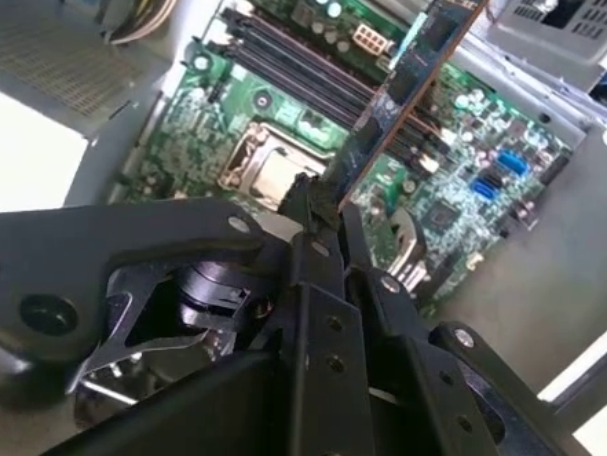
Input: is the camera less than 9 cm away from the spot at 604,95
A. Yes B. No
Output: B
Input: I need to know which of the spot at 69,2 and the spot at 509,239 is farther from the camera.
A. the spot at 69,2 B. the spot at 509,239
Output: B
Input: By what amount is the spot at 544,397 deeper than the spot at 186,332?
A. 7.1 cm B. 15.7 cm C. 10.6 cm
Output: B
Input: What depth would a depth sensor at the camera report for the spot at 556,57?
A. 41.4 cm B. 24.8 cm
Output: B
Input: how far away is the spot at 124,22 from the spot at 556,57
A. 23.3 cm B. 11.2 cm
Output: A
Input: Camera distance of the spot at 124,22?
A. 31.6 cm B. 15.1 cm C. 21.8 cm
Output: A
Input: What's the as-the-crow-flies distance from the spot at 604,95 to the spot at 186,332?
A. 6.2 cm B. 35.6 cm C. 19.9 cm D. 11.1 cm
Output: C
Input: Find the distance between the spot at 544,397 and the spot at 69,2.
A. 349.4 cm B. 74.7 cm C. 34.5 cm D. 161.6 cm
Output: C
